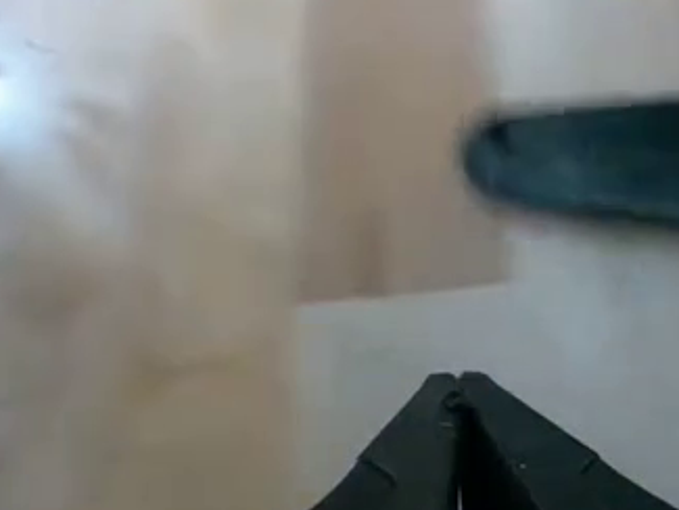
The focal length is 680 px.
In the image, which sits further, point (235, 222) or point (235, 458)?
point (235, 222)

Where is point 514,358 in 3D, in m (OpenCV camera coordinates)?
(0.032, 0.019, 0.118)

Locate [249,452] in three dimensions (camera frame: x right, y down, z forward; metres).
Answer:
(-0.017, 0.037, 0.129)

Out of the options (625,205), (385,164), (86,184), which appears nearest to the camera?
(625,205)

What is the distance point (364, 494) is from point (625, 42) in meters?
0.114

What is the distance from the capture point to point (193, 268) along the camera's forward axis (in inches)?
5.95

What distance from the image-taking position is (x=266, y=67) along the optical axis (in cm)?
16.9

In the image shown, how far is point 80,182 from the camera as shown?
17.4cm

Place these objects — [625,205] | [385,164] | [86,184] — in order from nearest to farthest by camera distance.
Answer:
[625,205] < [385,164] < [86,184]

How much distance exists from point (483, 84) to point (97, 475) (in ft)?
0.373

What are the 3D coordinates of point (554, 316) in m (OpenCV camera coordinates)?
(0.039, 0.011, 0.119)

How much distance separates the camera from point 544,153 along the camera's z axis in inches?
5.04

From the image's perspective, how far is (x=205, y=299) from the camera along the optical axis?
0.147 metres

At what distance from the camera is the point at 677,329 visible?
110 mm

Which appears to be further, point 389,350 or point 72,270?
point 72,270

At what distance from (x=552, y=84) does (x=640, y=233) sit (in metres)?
0.038

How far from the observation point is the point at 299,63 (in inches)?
6.53

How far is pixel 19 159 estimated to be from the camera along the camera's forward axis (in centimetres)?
18.5

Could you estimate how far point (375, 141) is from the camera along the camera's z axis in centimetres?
14.9

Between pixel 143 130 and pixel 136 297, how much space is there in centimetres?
4.6

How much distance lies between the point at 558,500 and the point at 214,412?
86 mm

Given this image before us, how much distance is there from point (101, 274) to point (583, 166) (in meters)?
0.108
